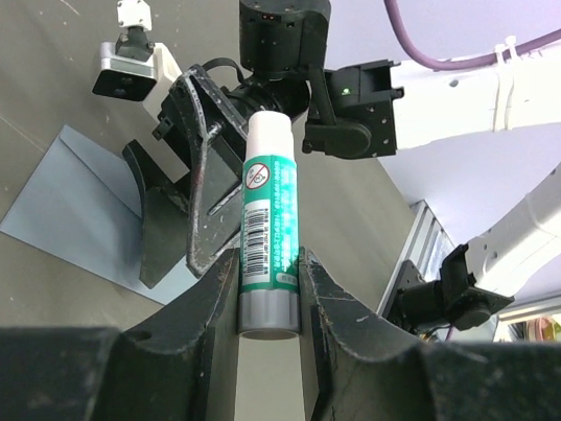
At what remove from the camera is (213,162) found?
25.9 cm

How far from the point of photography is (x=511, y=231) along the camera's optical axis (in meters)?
0.450

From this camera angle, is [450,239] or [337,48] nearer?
[337,48]

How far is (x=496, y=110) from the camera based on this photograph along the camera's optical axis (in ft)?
1.045

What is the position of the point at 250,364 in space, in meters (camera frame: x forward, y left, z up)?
(0.382, 0.029, -0.144)

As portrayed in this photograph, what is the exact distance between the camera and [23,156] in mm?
306

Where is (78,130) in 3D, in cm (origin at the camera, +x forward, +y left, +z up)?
(35.0, 17.7, 7.1)

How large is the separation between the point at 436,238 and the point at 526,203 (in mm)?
390

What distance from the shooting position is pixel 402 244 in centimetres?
71.2

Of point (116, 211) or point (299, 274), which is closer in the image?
point (299, 274)

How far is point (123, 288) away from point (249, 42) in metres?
0.217

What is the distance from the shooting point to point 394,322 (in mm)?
573

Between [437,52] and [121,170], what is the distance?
595 millimetres

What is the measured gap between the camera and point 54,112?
13.36 inches

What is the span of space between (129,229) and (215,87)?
0.515 feet

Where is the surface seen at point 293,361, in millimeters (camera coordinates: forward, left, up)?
(421, -13, -156)

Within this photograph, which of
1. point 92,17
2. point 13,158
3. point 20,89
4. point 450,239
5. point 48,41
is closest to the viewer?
point 13,158

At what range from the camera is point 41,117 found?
0.329 meters

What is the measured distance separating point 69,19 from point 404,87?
0.327 metres

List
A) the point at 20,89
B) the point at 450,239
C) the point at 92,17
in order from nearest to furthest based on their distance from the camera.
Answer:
the point at 20,89
the point at 92,17
the point at 450,239

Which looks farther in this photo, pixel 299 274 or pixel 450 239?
pixel 450 239

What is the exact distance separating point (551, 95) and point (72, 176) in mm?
376

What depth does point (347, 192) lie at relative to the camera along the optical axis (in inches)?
25.41
